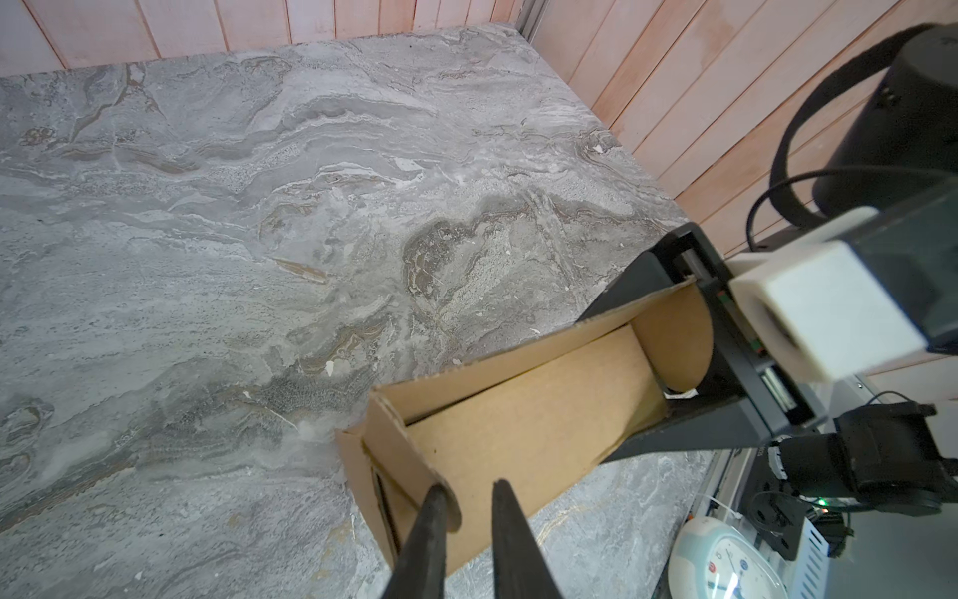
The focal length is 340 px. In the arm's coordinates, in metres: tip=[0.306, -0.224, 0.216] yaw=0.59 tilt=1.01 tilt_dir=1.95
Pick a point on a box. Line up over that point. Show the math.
Box: pixel (524, 417)
Spot straight below the gripper: (451, 497)
Gap right in the picture ≈ 0.029 m
Gap up in the picture ≈ 0.027 m
Picture right, in the arm's axes = (cos(yaw), sin(yaw)) = (cos(0.59), sin(0.59)) = (0.831, 0.556)
Picture up, in the arm's axes = (-sin(yaw), cos(yaw)) = (-0.556, 0.831)
Move = gap right * picture right + gap up * picture up = 0.029 * (0.831, 0.556) + 0.027 * (-0.556, 0.831) = (0.009, 0.039) m
Target = tip + move = (0.306, -0.224) + (0.009, 0.039) = (0.315, -0.185) m
Distance to move = sqrt(0.009^2 + 0.039^2) = 0.040 m
Lined up before the move (within 0.02 m)? 0.040 >= 0.02, so no
